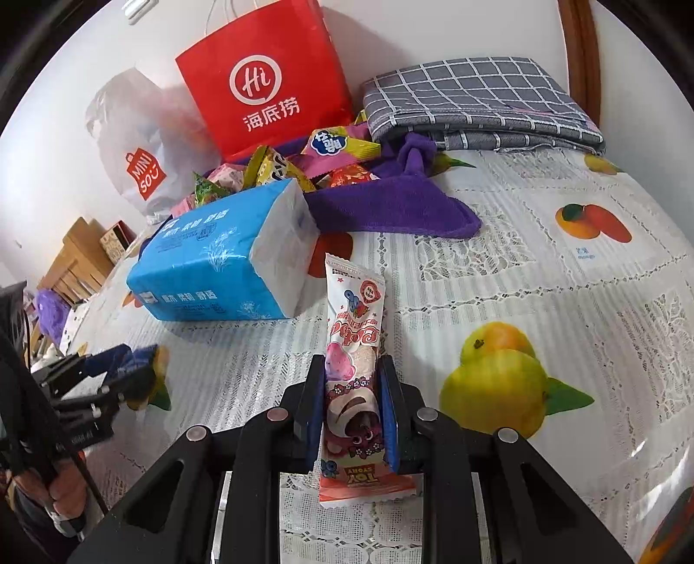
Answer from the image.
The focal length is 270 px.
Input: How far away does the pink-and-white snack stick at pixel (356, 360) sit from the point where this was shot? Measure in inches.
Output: 4.2 in
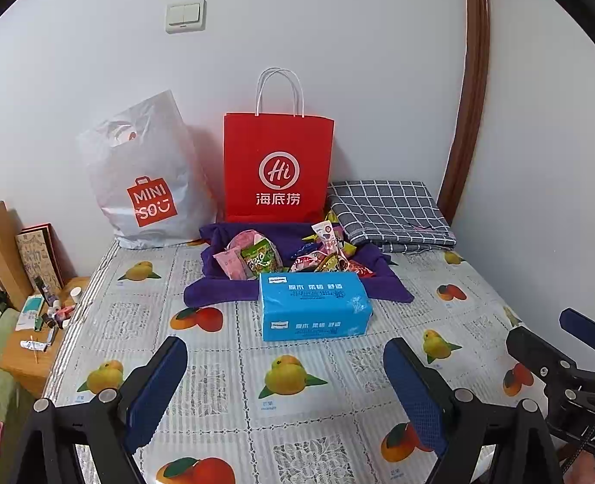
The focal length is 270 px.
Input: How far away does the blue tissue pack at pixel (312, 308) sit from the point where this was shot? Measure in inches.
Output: 13.3 in
